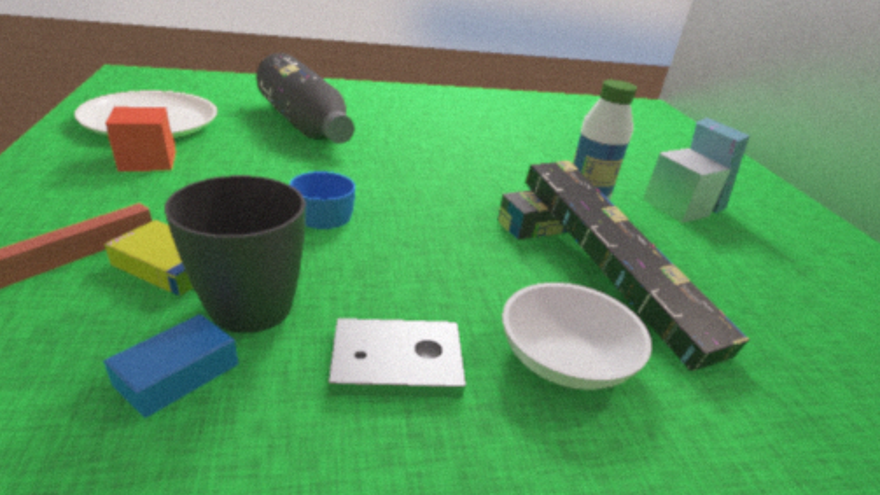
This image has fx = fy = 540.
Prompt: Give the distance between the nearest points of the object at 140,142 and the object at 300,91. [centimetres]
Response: 12

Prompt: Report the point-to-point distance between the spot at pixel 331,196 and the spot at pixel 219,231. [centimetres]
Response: 15

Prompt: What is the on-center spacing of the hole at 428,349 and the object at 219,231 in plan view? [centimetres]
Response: 13

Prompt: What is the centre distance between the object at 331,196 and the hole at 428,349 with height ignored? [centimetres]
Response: 20

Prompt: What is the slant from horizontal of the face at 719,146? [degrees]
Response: 77

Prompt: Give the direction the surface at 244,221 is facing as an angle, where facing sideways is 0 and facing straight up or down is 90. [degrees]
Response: 8

